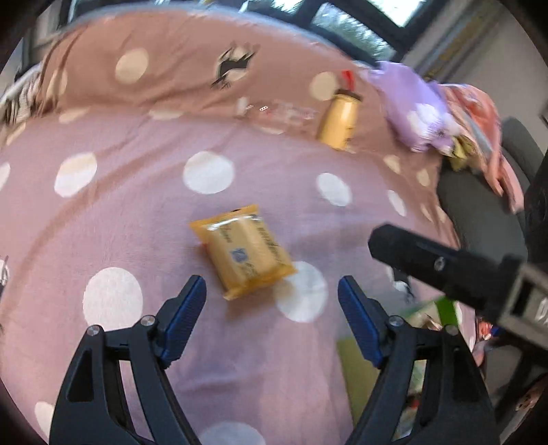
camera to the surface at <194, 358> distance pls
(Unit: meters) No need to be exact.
0.15 m
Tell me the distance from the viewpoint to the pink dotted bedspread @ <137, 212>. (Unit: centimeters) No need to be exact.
20 cm
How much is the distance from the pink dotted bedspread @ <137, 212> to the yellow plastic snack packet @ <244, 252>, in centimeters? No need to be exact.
13 cm
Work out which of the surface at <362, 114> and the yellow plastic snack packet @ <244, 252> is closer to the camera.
the yellow plastic snack packet @ <244, 252>
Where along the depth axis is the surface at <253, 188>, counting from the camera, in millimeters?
278 mm
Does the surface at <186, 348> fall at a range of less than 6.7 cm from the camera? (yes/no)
no
